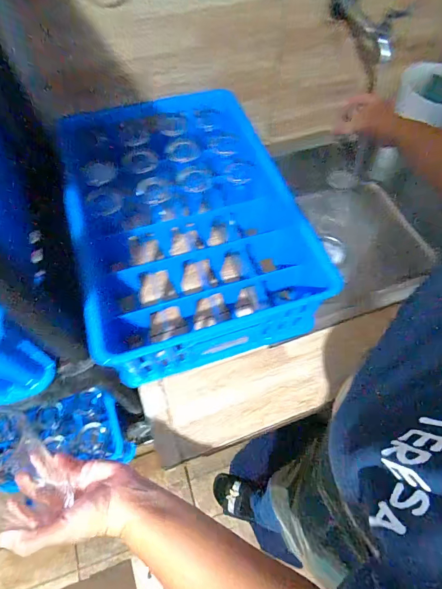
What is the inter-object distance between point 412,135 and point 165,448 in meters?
0.823

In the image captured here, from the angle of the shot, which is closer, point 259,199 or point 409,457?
point 409,457

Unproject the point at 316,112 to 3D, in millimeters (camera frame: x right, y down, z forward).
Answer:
(231, -440, 810)

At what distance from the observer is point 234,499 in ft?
3.681

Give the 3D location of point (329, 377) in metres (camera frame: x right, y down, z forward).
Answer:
(0.174, 0.133, 0.537)

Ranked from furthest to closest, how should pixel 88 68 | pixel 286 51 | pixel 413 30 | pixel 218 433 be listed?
pixel 413 30, pixel 286 51, pixel 88 68, pixel 218 433

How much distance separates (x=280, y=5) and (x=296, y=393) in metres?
0.651

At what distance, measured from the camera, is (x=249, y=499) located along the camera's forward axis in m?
1.104

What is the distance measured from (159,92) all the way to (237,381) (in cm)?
55.6

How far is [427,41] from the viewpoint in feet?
2.529

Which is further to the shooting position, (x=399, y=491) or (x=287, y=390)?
(x=287, y=390)

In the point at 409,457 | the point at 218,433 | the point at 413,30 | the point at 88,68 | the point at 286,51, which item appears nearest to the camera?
the point at 409,457

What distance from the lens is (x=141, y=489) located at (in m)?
0.360

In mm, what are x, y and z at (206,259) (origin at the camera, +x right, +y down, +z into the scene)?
(-26, -61, 580)

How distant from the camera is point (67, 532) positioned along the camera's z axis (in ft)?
1.053

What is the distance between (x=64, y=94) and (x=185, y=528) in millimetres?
684

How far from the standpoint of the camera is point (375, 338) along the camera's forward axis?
1.850 ft

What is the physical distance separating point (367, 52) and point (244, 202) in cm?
48.4

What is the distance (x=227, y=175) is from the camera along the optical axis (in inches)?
23.24

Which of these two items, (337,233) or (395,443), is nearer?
(395,443)

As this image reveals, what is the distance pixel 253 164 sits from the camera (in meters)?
0.605

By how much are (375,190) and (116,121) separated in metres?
0.628

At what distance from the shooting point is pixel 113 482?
14.08 inches
